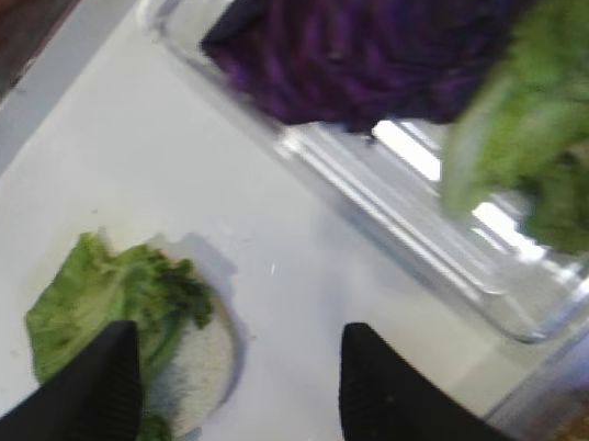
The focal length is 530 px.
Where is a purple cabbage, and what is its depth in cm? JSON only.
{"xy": [355, 48], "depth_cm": 20.4}
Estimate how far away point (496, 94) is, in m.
0.213
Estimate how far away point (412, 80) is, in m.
0.207
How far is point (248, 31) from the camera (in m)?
0.233
